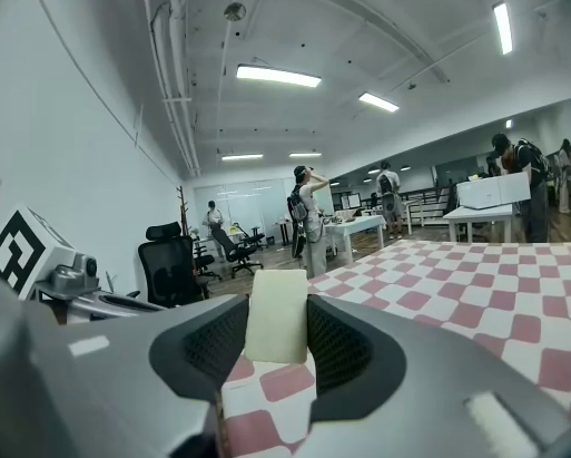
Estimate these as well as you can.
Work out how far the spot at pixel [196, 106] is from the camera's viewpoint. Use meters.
Somewhere near 2.83 metres.
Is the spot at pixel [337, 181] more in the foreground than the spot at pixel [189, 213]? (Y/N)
N
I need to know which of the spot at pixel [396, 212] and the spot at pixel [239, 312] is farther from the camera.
The spot at pixel [396, 212], I'd say.
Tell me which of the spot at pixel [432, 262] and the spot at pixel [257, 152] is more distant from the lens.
Probably the spot at pixel [257, 152].
